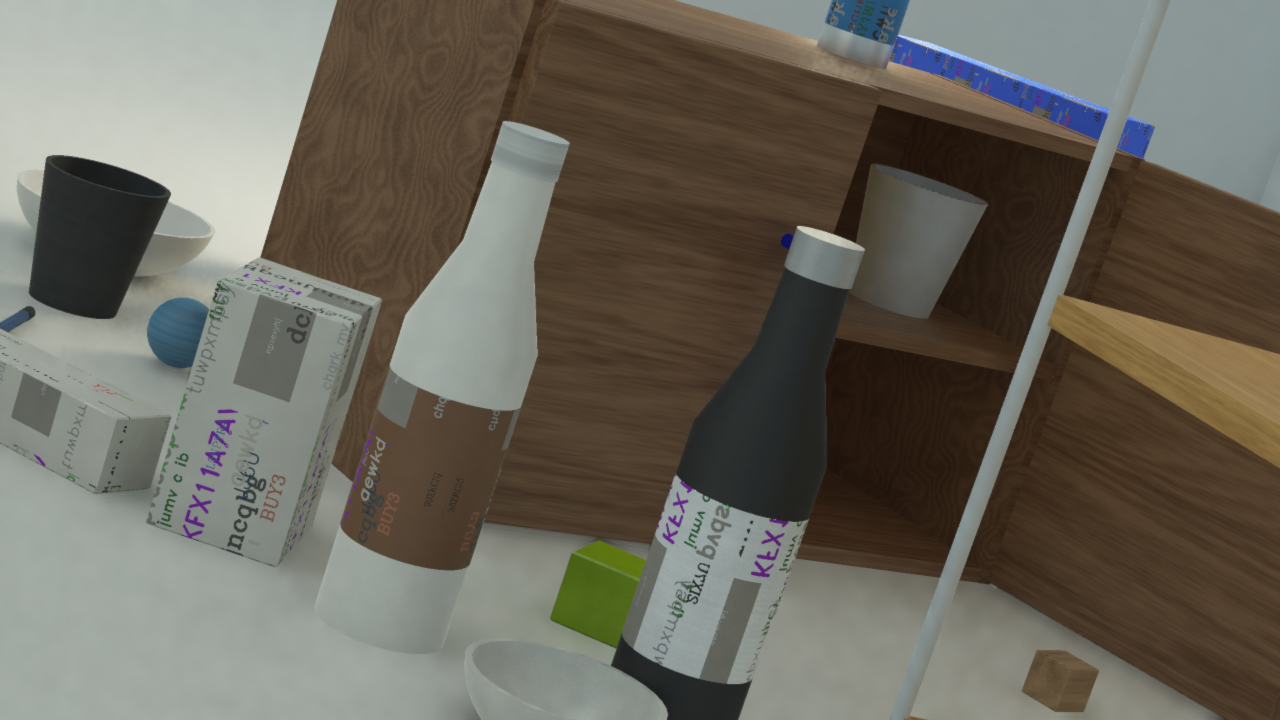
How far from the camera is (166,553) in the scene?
116.1 cm

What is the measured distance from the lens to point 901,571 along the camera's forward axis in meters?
1.553

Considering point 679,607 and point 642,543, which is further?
point 642,543

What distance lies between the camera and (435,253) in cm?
133.1

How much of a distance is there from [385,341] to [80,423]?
0.198m

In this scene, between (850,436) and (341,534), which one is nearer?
(341,534)

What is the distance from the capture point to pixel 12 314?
147.1 centimetres

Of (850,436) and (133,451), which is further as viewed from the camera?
(850,436)

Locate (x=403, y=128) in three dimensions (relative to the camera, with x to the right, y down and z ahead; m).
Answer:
(-0.125, -0.122, 1.376)

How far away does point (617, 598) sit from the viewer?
48.53 inches

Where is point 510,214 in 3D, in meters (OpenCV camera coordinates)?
(-0.055, -0.062, 1.107)

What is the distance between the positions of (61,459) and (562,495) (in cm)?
28.4

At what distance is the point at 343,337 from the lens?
1.168 m

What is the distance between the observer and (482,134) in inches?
51.61

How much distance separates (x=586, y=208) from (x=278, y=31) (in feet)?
6.085

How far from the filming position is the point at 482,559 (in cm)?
130.6

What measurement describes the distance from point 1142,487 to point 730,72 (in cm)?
37.1
